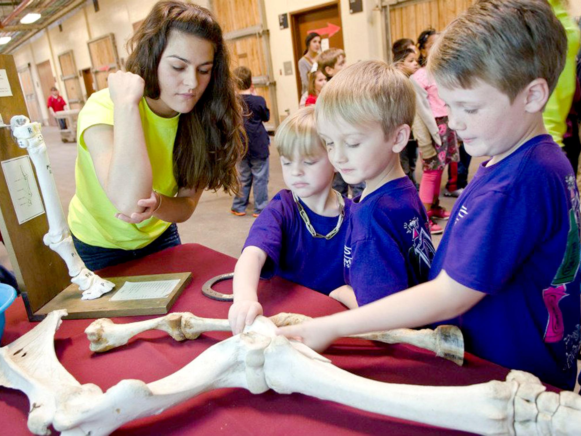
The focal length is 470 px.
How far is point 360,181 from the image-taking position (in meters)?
1.10

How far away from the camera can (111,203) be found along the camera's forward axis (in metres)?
1.52

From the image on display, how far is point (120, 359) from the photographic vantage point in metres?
1.04

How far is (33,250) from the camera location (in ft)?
4.41

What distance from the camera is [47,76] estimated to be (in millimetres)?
18878

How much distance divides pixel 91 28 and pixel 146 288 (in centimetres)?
1487

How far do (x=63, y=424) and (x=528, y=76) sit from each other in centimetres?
98

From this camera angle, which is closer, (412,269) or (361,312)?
(361,312)

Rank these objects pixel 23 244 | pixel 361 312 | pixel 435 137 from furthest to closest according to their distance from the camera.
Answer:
pixel 435 137 > pixel 23 244 > pixel 361 312

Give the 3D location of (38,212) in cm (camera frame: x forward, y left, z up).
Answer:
(137, 74, 2)

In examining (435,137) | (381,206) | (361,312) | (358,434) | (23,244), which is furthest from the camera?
(435,137)

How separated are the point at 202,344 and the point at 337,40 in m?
7.00

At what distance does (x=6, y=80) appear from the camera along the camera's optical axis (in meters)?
1.31

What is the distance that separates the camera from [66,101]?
1782 centimetres

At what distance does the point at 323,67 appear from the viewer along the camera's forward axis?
3835mm

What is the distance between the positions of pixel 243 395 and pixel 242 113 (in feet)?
3.94

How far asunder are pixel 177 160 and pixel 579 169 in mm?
3407

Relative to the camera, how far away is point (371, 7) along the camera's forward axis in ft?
21.8

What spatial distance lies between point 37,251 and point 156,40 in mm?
710

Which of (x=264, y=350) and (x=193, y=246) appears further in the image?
(x=193, y=246)

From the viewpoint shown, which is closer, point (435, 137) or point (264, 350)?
point (264, 350)

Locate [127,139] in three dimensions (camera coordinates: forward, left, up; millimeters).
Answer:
(1262, 439, 213)

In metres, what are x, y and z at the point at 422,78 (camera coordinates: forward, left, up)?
(3.47, -0.98, 1.04)
